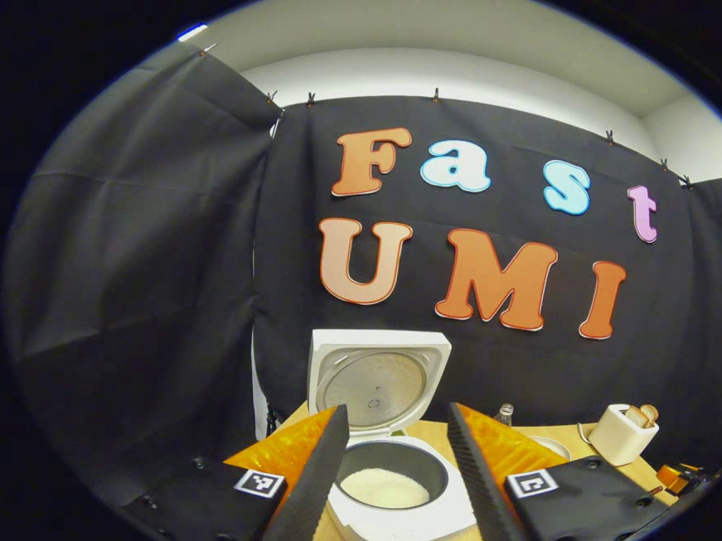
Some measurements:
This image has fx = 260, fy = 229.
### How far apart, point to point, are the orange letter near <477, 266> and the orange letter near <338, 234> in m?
Approx. 0.469 metres.

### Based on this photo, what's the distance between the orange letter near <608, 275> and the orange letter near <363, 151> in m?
Approx. 0.998 metres.

